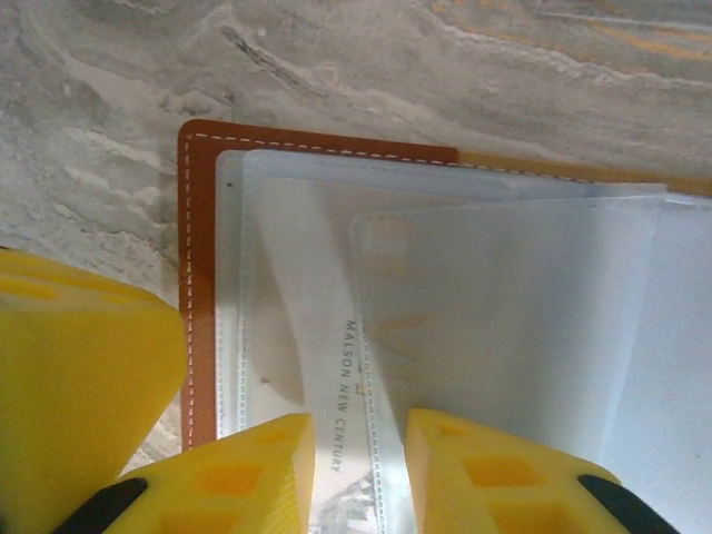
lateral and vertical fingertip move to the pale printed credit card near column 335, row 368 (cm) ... left 0.6 and up 0.8
